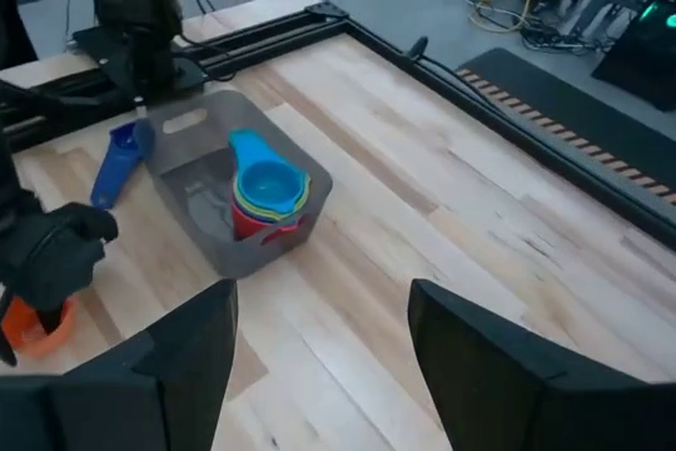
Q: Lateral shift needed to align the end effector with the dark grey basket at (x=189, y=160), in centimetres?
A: left by 13.8 centimetres
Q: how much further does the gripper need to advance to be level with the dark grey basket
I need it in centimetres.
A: approx. 42.1 centimetres
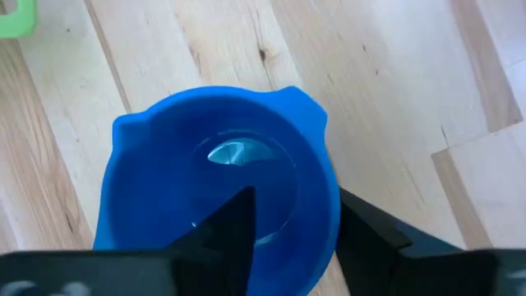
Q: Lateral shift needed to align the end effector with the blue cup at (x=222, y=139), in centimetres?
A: left by 3.1 centimetres
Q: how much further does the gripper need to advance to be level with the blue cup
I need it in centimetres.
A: approx. 2.3 centimetres
